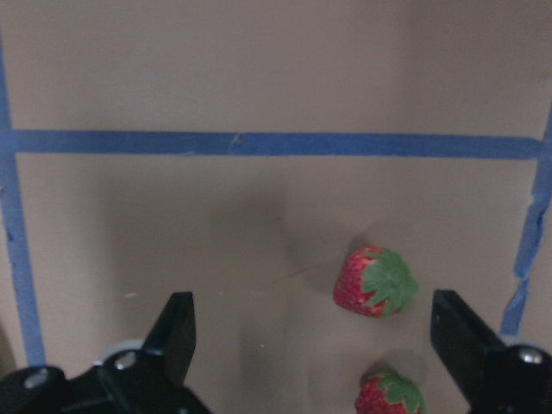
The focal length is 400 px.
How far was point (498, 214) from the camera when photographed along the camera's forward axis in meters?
0.189

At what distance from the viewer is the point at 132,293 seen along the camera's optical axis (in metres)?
0.197

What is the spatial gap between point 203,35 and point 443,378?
0.682ft

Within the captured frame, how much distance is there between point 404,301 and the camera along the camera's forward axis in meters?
0.168

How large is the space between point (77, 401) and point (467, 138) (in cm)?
17.2

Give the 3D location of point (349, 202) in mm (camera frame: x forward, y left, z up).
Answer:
(186, -31, 1)

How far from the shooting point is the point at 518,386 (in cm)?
8.9

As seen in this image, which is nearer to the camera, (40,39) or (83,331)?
(40,39)

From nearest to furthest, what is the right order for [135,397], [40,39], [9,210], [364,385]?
1. [135,397]
2. [40,39]
3. [9,210]
4. [364,385]

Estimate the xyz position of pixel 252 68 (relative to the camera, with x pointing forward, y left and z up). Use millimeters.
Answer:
(167, 13, 57)

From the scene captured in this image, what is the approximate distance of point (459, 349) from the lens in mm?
122

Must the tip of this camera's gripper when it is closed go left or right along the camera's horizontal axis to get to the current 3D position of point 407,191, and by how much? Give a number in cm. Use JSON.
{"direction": "right", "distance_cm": 4.6}

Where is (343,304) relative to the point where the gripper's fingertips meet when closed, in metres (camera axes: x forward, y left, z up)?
(0.023, -0.016, -0.006)

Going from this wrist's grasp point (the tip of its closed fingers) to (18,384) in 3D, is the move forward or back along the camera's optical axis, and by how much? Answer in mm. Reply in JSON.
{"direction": "back", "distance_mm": 68}

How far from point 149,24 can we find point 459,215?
0.159 meters

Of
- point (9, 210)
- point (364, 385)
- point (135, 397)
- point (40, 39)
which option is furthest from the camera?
point (364, 385)

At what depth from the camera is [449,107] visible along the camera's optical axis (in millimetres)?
174

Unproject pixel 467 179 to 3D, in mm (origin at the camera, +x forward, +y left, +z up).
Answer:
(184, -84, 12)

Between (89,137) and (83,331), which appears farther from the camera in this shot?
(83,331)

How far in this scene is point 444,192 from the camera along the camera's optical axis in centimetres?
18.6

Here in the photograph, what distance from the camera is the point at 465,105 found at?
17.4cm

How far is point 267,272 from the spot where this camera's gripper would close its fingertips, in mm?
41

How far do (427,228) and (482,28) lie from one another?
0.089 meters

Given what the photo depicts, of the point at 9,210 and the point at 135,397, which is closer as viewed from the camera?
the point at 135,397

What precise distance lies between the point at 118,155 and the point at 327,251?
0.104 meters

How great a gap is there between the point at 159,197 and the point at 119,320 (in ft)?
0.224

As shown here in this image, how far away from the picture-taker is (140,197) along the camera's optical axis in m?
0.183
